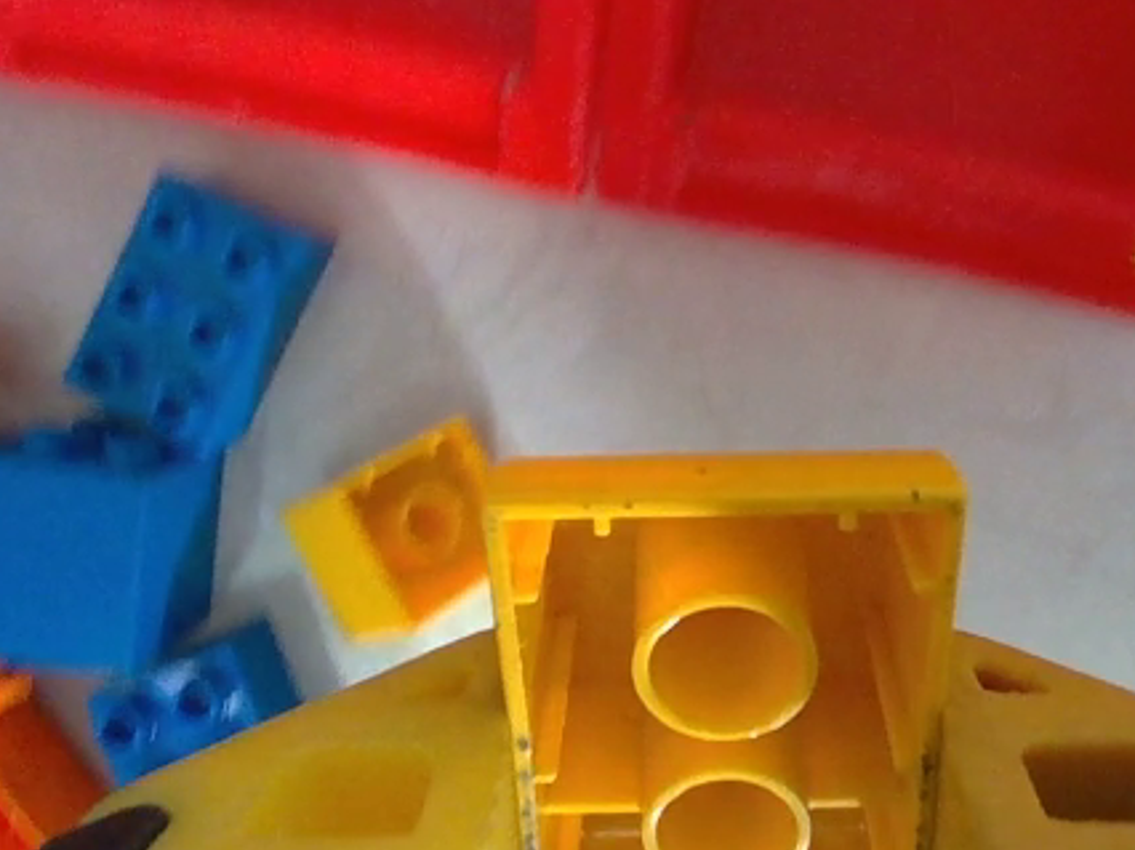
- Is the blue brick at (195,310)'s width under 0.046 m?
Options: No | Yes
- Yes
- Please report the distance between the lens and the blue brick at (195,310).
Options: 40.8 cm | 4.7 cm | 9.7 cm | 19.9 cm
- 19.9 cm
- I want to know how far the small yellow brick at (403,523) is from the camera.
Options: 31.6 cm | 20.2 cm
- 20.2 cm
